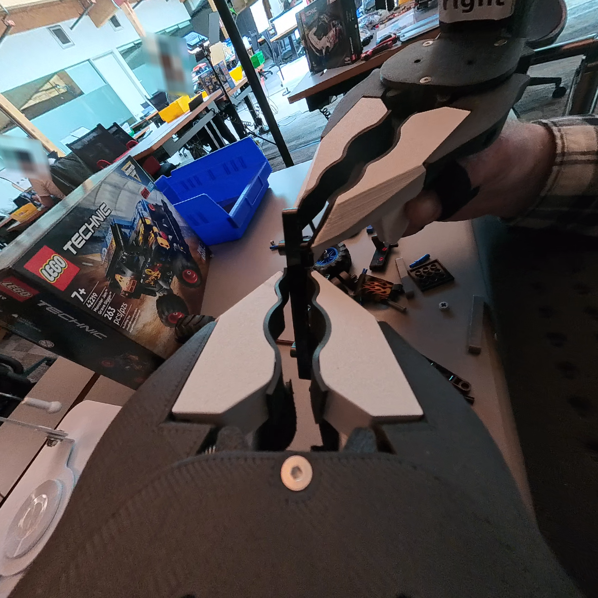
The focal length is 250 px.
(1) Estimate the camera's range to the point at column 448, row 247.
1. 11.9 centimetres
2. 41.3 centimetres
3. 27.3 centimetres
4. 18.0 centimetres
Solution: 3
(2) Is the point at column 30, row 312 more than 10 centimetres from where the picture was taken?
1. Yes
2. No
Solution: 1
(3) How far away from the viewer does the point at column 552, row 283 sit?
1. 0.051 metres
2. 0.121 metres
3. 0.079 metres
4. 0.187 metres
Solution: 4
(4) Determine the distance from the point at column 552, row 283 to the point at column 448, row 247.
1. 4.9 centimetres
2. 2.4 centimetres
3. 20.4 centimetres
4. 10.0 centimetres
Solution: 4
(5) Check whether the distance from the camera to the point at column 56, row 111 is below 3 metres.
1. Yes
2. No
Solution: 2
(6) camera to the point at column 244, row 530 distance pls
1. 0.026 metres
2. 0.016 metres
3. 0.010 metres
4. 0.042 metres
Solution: 4
